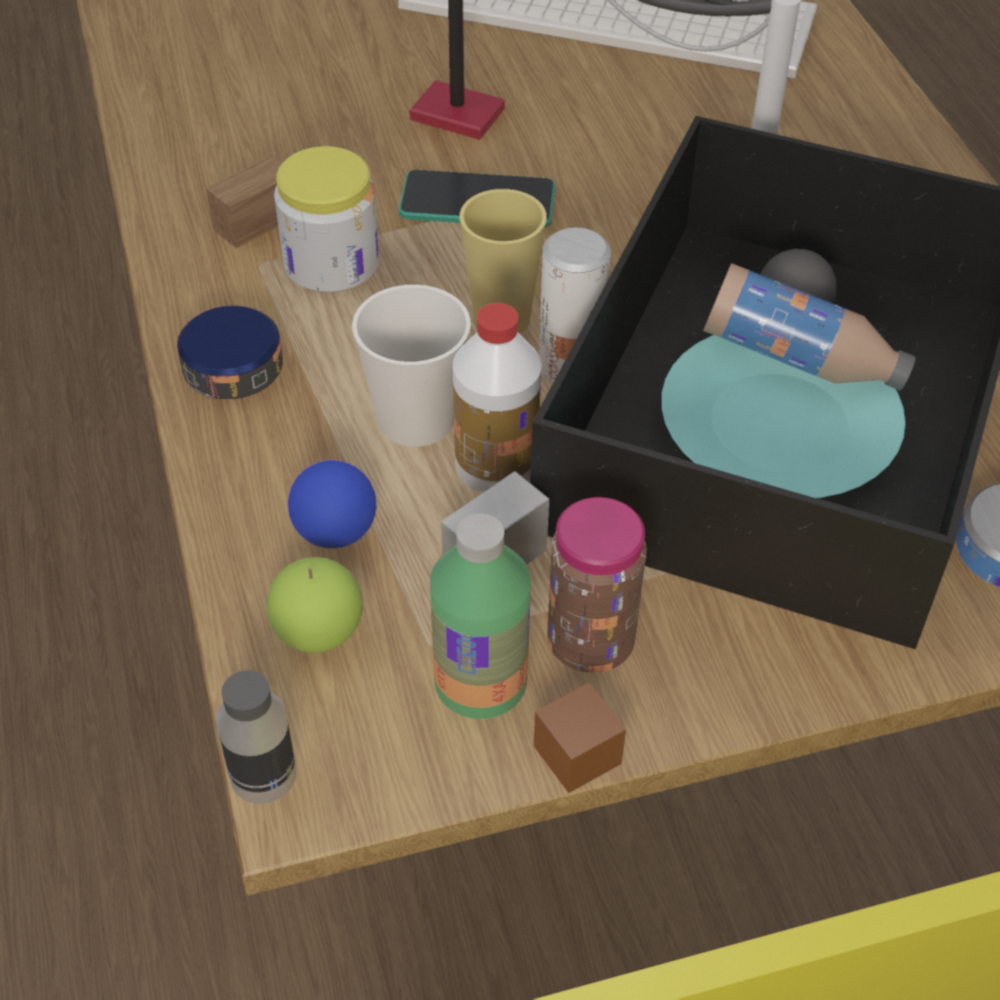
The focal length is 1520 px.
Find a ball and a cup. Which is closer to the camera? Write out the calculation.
Ball: at (332, 504), depth ≈ 110.8 cm
Cup: at (411, 336), depth ≈ 122.7 cm
Comparison: 110.8 < 122.7
Answer: ball
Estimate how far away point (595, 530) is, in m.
1.005
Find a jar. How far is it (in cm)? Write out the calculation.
Location: (595, 584)
Endpoints: (550, 582), (641, 587)
Span in the image = √((641 - 550)² + (587 - 582)²) = 91 px
Physical span ≈ 6.1 cm
Distance from the camera = focal length × physical span / span in the image = 1520 × 6.1 / 91 = 101.9 cm
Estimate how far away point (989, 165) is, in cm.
303.4
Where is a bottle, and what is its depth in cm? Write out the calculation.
Location: (480, 621)
Endpoints: (431, 616), (529, 616)
Span in the image = 529 - 431 = 98 px
Physical span ≈ 6.4 cm
Distance from the camera = focal length × physical span / span in the image = 1520 × 6.4 / 98 = 99.3 cm
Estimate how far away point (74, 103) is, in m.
3.149
